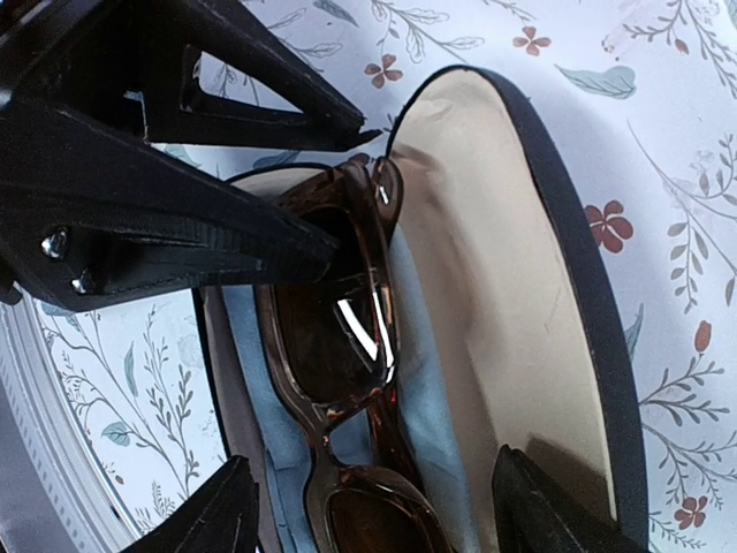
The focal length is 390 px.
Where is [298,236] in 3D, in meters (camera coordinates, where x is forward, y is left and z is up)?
(0.083, 0.015, 0.008)

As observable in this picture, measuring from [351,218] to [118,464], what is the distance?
8.09 inches

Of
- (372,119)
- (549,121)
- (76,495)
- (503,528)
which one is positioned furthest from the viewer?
(76,495)

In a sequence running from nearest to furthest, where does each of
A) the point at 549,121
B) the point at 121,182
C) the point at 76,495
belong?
the point at 121,182 < the point at 549,121 < the point at 76,495

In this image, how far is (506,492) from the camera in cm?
8.7

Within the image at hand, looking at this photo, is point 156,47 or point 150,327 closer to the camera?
point 156,47

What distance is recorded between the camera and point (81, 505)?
198mm

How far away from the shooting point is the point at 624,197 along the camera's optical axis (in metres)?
0.101

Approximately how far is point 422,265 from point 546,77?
0.078 metres

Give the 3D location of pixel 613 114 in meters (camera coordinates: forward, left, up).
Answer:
(0.102, -0.078, 0.051)

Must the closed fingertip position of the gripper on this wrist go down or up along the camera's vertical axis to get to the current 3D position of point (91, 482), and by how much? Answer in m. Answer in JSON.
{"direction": "down", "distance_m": 0.087}

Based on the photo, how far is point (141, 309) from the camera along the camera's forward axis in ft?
0.558

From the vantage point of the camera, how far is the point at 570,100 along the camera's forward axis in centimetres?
10.7

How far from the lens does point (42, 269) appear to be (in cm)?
6.7

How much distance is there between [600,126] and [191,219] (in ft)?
0.387

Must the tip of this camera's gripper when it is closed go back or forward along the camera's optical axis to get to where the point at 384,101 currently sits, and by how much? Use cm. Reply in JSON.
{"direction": "forward", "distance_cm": 3.7}

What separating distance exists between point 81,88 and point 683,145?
0.173m

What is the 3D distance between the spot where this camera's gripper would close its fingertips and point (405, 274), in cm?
5.3

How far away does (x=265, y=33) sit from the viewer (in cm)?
9.2

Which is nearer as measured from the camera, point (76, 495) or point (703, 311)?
point (703, 311)

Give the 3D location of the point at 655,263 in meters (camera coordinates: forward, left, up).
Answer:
(0.097, -0.086, 0.003)

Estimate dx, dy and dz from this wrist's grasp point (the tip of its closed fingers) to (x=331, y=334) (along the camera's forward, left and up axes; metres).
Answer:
(0.013, 0.012, 0.036)

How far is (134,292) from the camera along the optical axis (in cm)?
9.2

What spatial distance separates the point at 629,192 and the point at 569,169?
0.067 feet

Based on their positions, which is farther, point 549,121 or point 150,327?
point 150,327

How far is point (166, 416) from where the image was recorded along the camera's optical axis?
0.162 m

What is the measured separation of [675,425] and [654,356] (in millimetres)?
25
